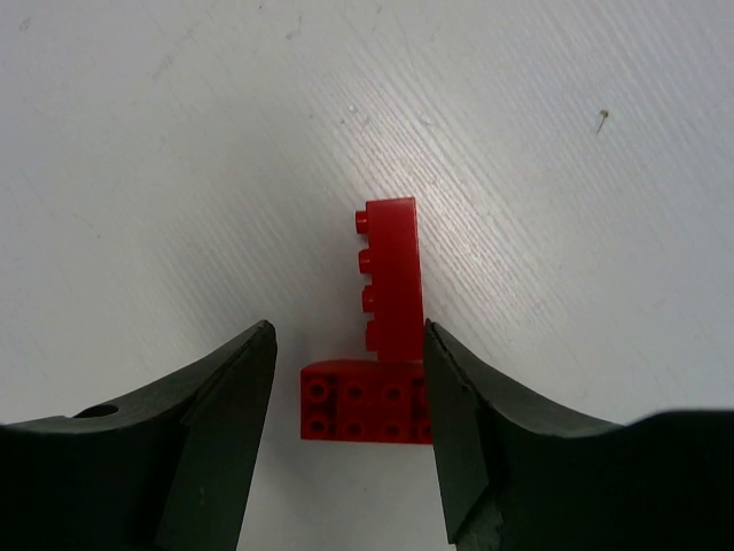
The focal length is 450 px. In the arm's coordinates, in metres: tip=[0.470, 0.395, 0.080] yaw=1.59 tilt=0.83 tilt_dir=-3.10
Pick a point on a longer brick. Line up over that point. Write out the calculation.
Longer brick: at (389, 277)
Where the gripper would land: (357, 310)
Error right in the image ≈ 0.014 m
Error up in the image ≈ 0.017 m
Image right, in the arm's axes = (cos(yaw), sin(yaw)) = (cos(1.59), sin(1.59)) = (-0.019, 1.000)
Image up, in the arm's axes = (-sin(yaw), cos(yaw)) = (-1.000, -0.019)
Move = error right × image right + error up × image up = 0.014 × (-0.019, 1.000) + 0.017 × (-1.000, -0.019) = (-0.017, 0.014) m
Target = tip + move = (0.470, 0.395) + (-0.017, 0.014) = (0.453, 0.409) m
Length of the move = √((-0.017)² + 0.014²) = 0.022 m
Lined up before moving (within 0.02 m)? 0.022 ≥ 0.02, so no
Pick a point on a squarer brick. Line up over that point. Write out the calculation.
Squarer brick: at (361, 409)
Where the gripper would land: (357, 310)
Error right in the image ≈ 0.003 m
Error up in the image ≈ -0.040 m
Image right, in the arm's axes = (cos(yaw), sin(yaw)) = (cos(1.59), sin(1.59)) = (-0.019, 1.000)
Image up, in the arm's axes = (-sin(yaw), cos(yaw)) = (-1.000, -0.019)
Move = error right × image right + error up × image up = 0.003 × (-0.019, 1.000) + (-0.040) × (-1.000, -0.019) = (0.040, 0.004) m
Target = tip + move = (0.470, 0.395) + (0.040, 0.004) = (0.510, 0.399) m
Length of the move = √(0.040² + 0.004²) = 0.040 m
Lined up before moving (within 0.02 m)? 0.040 ≥ 0.02, so no
